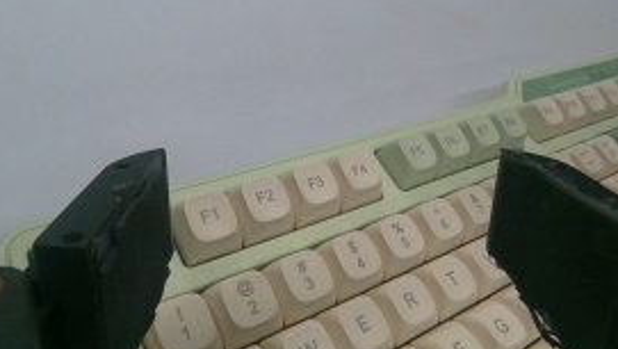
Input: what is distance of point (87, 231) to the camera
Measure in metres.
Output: 0.067 metres, roughly.
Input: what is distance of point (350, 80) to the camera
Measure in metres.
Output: 0.271 metres, roughly.
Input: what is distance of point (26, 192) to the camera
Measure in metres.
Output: 0.169 metres, roughly.
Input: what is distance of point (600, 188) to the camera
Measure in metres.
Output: 0.082 metres, roughly.
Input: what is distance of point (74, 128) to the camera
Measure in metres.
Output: 0.195 metres, roughly.
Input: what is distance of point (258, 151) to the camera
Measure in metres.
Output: 0.216 metres, roughly.
